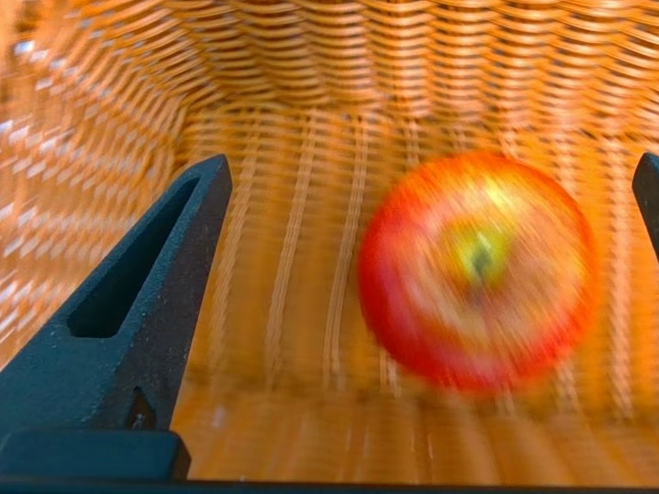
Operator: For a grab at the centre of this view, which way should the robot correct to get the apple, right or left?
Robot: Right.
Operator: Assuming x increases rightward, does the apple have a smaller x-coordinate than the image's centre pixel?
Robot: No.
